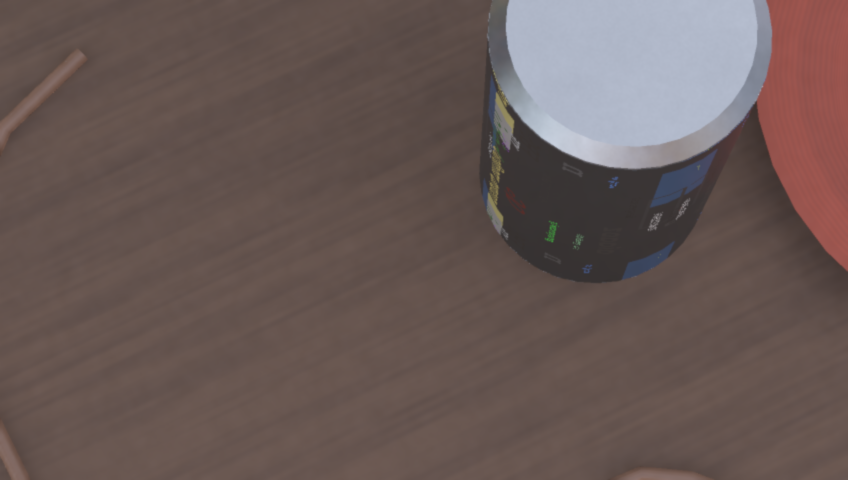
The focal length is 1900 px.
From where this photo was taken, how far away is the can located at (613,124)? Report lengths in inches.
17 in
Need depth of the surface at (777,36) from the camera. Report lengths in inches.
22 in
Tell me how far it is between the can located at (613,124) and the surface at (464,408). Report lengths in inches.
5 in
What's the depth of the surface at (468,71) in this frame? Report lengths in inches.
22 in
Who is nearer to the camera, the surface at (580,61) or the surface at (464,408)?
the surface at (580,61)
Tell me the distance from the camera to the surface at (621,18). Report lengths in inches.
17 in
Say the depth of the surface at (756,110). Report lengths in inches.
22 in
Between the surface at (777,36) and the surface at (468,71), how far is it? Report lengths in inches.
4 in
